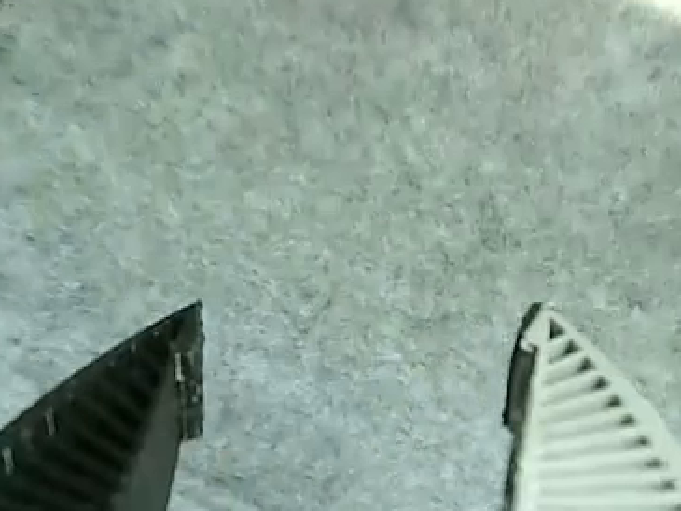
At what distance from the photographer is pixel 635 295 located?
19.8 cm

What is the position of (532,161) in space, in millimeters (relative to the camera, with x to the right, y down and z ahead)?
(42, -21, 193)

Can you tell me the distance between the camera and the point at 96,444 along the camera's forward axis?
0.101m

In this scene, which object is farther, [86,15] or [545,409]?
[86,15]

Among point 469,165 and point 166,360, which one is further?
point 469,165

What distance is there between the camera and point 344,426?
0.631 feet

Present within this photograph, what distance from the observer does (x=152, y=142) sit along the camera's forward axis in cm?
18.2

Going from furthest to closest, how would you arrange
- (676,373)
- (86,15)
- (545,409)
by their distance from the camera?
(676,373)
(86,15)
(545,409)

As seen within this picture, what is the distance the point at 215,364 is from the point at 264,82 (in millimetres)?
64

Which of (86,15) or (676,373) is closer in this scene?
(86,15)

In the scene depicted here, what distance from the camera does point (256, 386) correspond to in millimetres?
189

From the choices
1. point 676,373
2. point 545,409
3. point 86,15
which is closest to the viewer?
point 545,409

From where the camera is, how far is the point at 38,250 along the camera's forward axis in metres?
0.181

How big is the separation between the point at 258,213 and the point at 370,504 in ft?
0.230

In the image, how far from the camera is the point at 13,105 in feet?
0.582

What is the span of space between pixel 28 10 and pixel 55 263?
0.056 meters

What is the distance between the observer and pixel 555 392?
10.8 cm

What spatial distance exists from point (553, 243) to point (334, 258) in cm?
4.9

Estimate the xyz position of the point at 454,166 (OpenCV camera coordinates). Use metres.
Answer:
(0.025, -0.020, 0.191)

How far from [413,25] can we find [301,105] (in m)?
0.030

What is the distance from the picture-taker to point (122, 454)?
0.101 m

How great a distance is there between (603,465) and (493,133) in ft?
0.355

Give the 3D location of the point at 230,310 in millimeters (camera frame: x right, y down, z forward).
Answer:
(-25, 12, 187)
